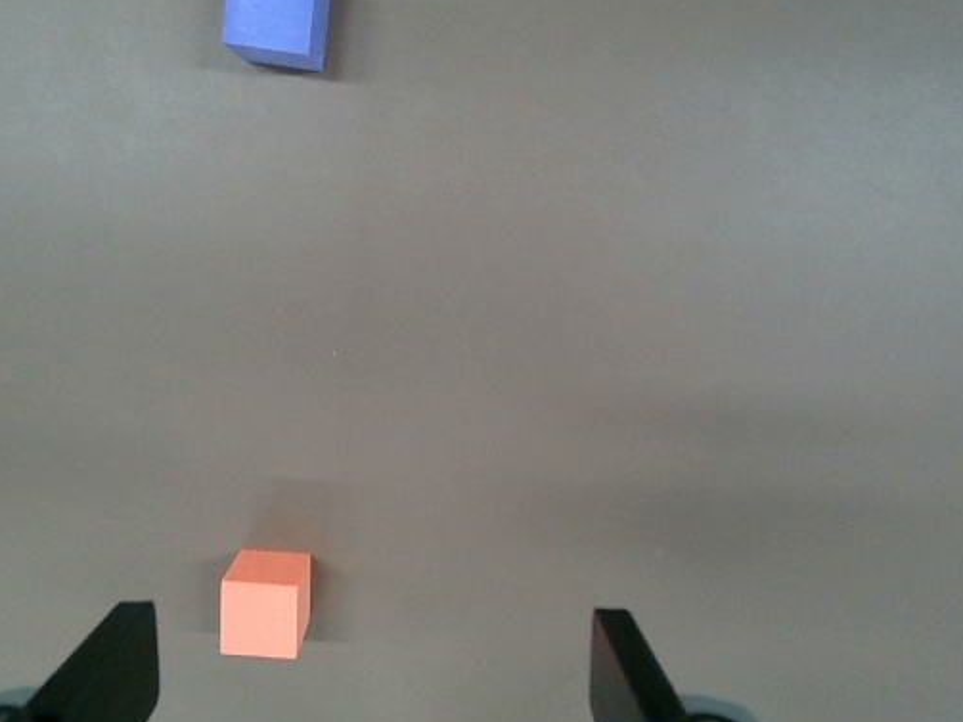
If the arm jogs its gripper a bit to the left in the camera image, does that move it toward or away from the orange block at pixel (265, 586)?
toward
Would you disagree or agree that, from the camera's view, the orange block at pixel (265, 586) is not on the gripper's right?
agree
